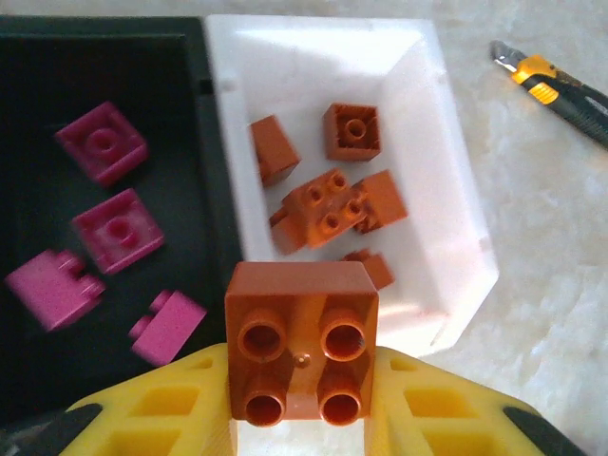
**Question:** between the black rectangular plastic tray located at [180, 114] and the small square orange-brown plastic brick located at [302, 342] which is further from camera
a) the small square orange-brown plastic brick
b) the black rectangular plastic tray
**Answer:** b

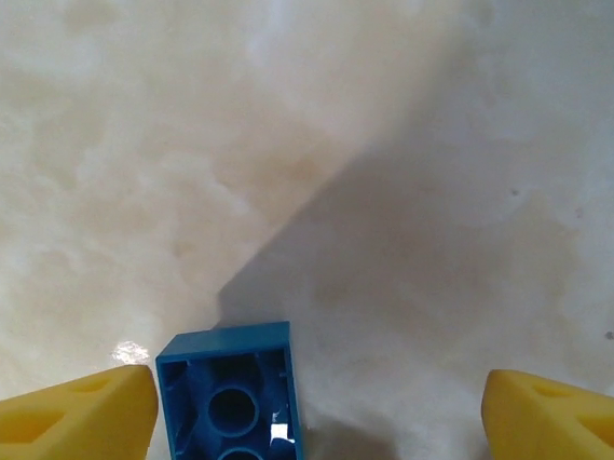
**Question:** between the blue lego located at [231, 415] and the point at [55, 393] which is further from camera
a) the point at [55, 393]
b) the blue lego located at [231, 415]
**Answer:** b

